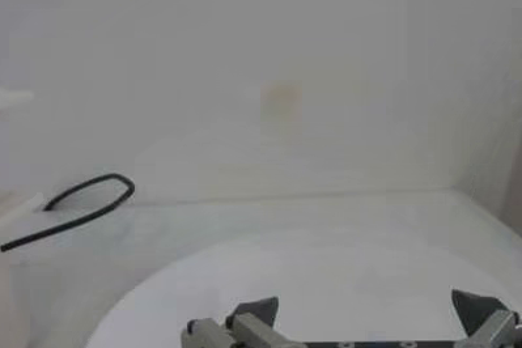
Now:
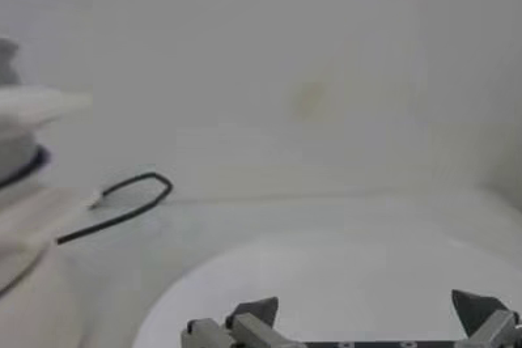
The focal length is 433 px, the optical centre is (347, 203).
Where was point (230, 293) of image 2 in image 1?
[191, 298]
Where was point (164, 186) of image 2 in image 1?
[126, 187]
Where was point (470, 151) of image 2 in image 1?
[442, 152]
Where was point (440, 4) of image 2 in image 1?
[412, 4]
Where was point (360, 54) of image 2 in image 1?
[332, 53]
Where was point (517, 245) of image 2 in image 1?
[487, 247]
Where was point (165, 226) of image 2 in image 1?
[128, 228]
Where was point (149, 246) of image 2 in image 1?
[110, 249]
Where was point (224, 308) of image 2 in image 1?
[184, 314]
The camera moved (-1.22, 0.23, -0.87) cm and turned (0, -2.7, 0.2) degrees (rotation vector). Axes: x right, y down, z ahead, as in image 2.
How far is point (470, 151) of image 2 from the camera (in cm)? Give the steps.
Match in image 1: (442, 152)
Lens distortion: small
Without the rotation = (442, 152) rotated by (0, 2.7, -0.2) degrees = (463, 151)
Shift in x = 463 - 470 = -7 px, too small to triangulate
Depth by eye: about 66.7 cm
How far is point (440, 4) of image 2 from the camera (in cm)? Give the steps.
Match in image 1: (412, 4)
Lens distortion: small
Without the rotation = (412, 4) rotated by (0, 2.7, -0.2) degrees = (432, 2)
Shift in x = 432 - 440 = -8 px, too small to triangulate
Depth by eye: about 59.0 cm
